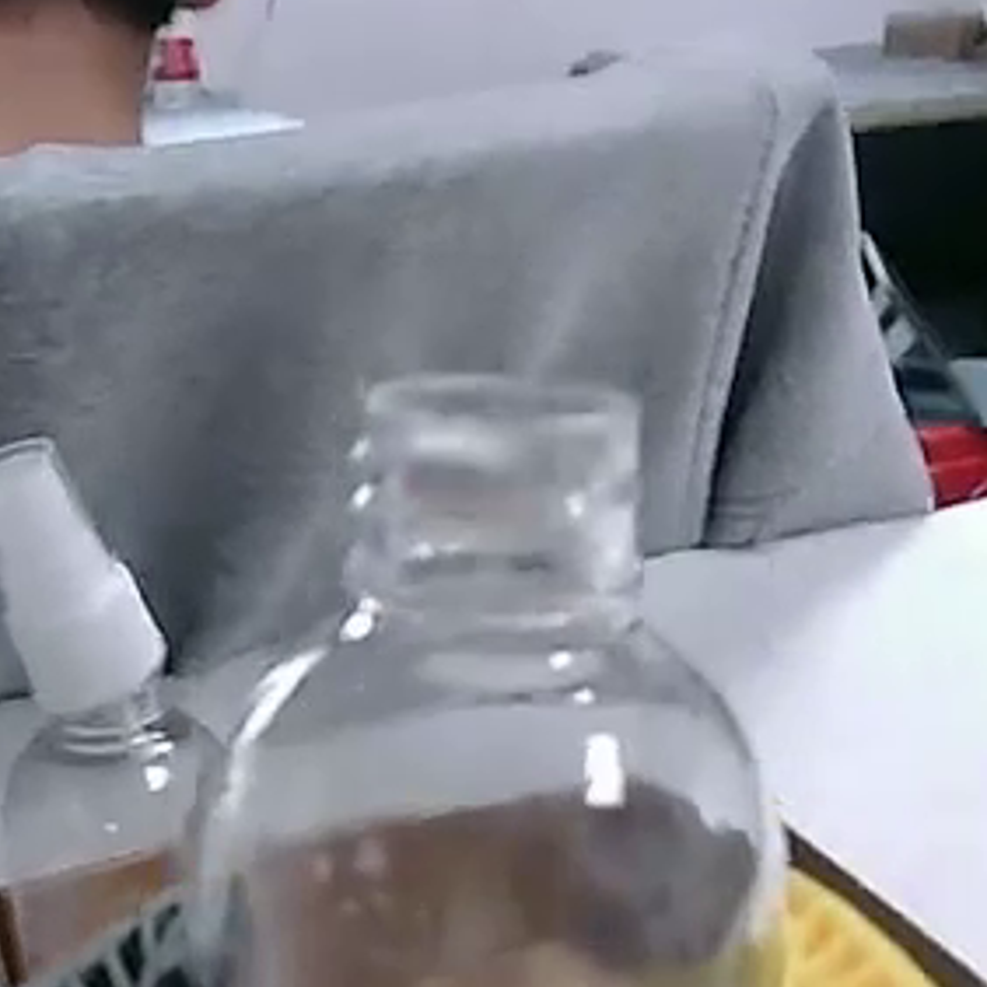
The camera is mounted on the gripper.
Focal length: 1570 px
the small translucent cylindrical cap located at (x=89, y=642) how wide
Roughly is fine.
2 centimetres
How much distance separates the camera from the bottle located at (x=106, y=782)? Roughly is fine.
27 centimetres
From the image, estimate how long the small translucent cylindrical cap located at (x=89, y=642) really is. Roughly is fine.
5 centimetres
